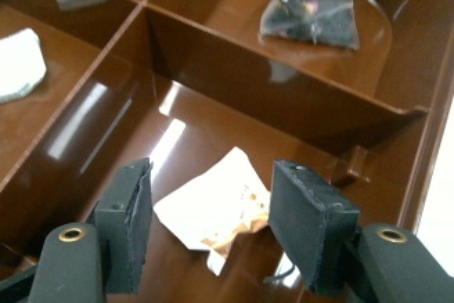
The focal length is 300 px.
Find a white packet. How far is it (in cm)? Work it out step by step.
Location: (215, 208)
Edge pixels: (182, 243), (255, 171)
Span in the image = √((255 - 182)² + (243 - 171)²) = 103 px
Real span ≈ 4.9 cm
Depth = focal length × real span / span in the image = 300 × 4.9 / 103 = 14.3 cm
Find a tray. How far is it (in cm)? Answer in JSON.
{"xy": [424, 166], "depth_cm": 9.9}
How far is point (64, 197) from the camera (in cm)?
14.5
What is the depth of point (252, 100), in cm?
15.4
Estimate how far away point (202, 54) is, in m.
0.142
